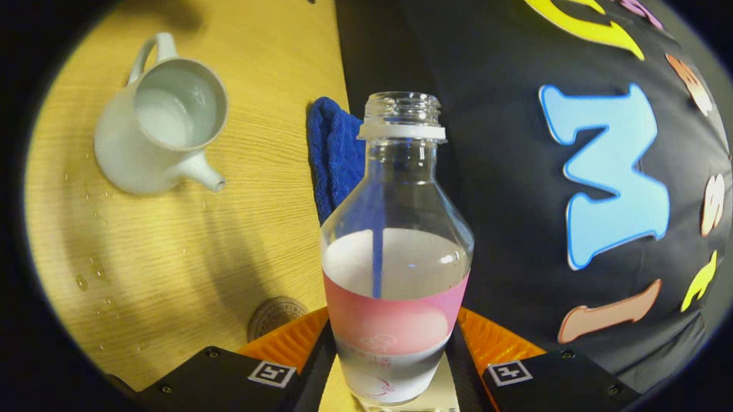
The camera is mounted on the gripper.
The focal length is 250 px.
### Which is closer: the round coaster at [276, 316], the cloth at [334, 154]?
the round coaster

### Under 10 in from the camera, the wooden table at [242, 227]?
yes

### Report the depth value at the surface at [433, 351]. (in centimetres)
8.0 cm

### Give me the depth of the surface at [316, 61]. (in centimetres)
36.5 cm

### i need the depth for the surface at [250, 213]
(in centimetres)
20.9 cm

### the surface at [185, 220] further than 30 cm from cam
no

